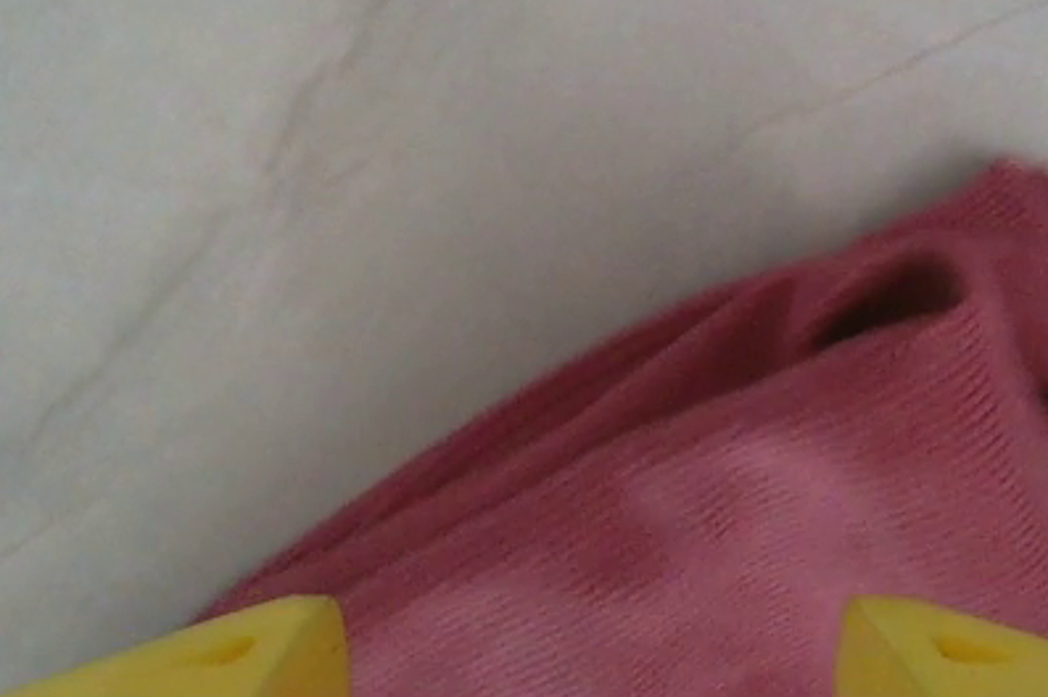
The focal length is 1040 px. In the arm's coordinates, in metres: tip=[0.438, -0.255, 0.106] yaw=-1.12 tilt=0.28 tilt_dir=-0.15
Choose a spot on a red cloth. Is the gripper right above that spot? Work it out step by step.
Red cloth: pixel (595, 587)
Where the gripper would land: (509, 361)
Offset right in the picture ≈ 0.009 m
Offset up in the picture ≈ -0.023 m
Picture right, in the arm's axes = (cos(yaw), sin(yaw)) = (cos(-1.12), sin(-1.12)) = (0.436, -0.900)
Picture up, in the arm's axes = (-sin(yaw), cos(yaw)) = (0.900, 0.436)
Move = offset right · picture right + offset up · picture up = 0.009 · (0.436, -0.900) + (-0.023) · (0.900, 0.436) = (-0.017, -0.018) m
Goal = tip + move = (0.438, -0.255) + (-0.017, -0.018) = (0.421, -0.273) m
Length of the move = √((-0.017)² + (-0.018)²) = 0.025 m
Lined up (within 0.02 m)? 0.025 ≥ 0.02, so no
